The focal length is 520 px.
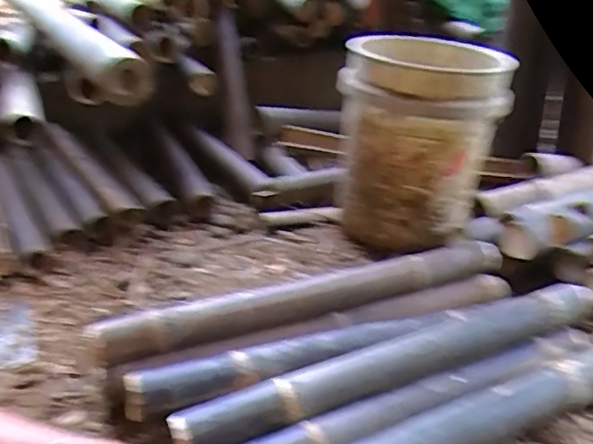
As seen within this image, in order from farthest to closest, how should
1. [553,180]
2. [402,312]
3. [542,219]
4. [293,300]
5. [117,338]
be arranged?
1. [553,180]
2. [542,219]
3. [402,312]
4. [293,300]
5. [117,338]

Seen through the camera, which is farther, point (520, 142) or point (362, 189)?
point (520, 142)

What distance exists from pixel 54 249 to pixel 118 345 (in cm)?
39.1

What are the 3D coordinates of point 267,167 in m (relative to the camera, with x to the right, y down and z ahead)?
(-0.076, -0.141, 1.332)

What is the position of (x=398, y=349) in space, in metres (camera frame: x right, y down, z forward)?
(0.145, 0.182, 0.732)

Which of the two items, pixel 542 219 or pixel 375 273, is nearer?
pixel 375 273

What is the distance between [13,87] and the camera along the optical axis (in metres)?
1.22

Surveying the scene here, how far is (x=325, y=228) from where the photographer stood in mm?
1140

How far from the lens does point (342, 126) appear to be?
1.08 m

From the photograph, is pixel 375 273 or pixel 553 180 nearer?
pixel 375 273

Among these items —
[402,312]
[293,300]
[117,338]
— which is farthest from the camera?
[402,312]

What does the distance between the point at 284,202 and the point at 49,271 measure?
48.9 cm

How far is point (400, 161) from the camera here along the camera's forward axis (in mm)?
937

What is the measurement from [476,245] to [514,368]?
233 mm

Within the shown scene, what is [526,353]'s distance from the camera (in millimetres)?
767

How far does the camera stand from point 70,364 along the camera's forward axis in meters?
0.78

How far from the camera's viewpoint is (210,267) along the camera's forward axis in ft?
3.25

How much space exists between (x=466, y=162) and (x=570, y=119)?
0.48 meters

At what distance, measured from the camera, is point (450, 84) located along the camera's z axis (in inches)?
37.00

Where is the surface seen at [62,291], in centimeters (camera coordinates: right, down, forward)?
(-41.4, 12.3, 91.4)

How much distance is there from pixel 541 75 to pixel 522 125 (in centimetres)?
13.1

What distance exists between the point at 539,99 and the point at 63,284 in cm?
120.7

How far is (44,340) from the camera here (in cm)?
82.5
